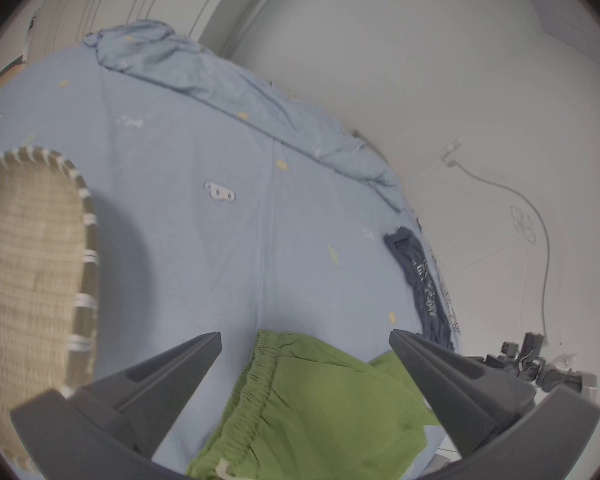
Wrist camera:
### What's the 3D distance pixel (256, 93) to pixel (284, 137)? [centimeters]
15.6 cm

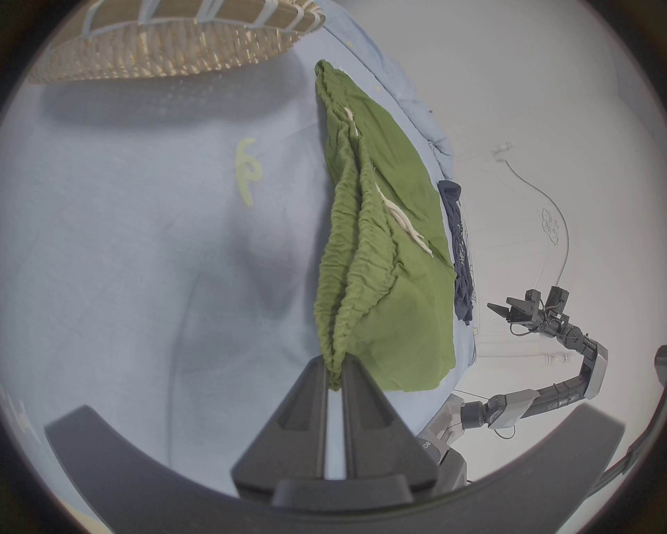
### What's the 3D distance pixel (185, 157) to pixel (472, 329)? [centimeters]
111.7 cm

